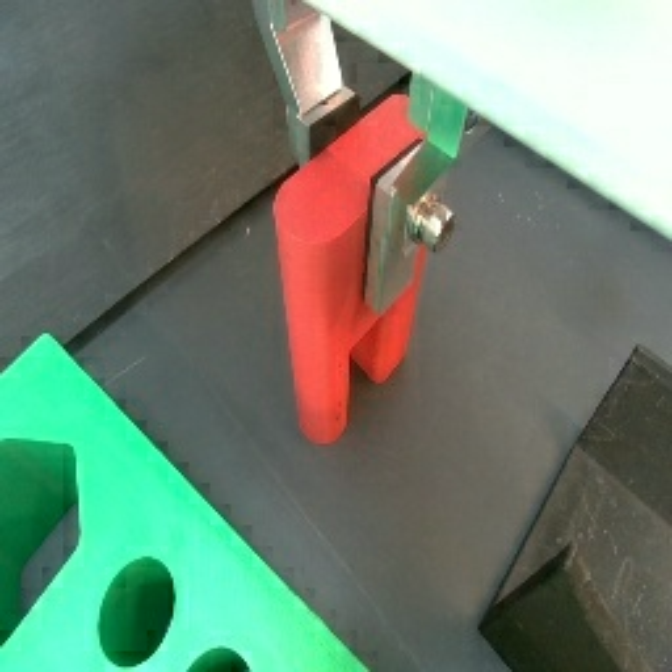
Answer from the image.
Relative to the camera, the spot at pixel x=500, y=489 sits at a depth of 18.2 cm.
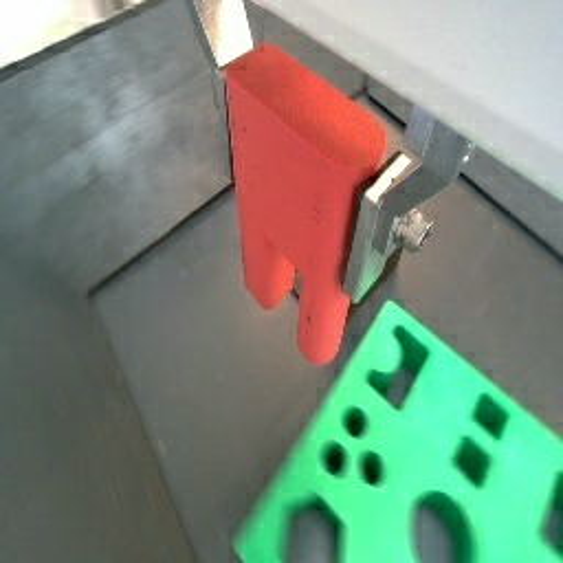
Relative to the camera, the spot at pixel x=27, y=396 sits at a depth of 29.7 cm.
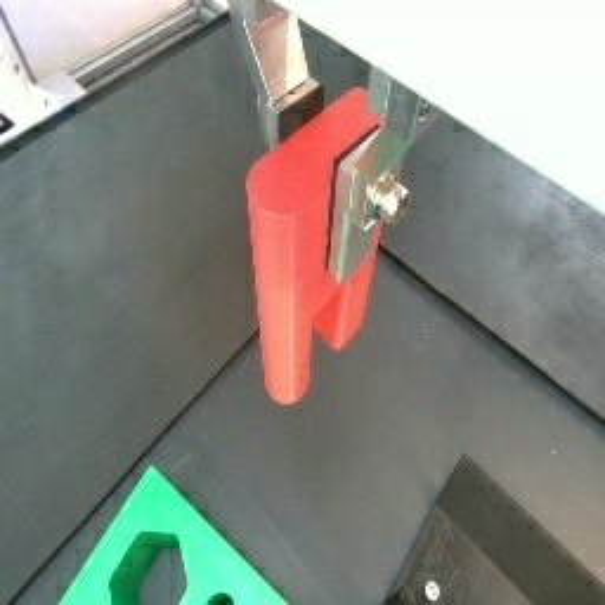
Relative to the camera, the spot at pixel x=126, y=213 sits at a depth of 31.8 cm.
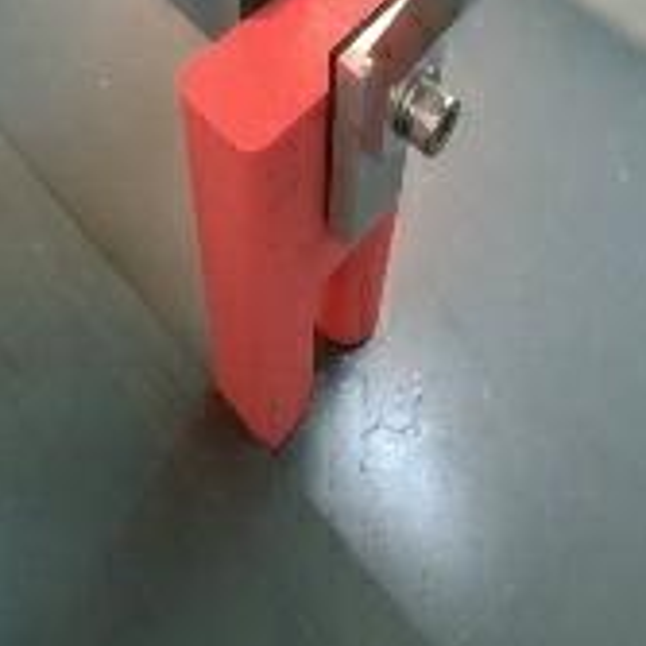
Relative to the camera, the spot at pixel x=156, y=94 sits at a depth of 24.3 cm.
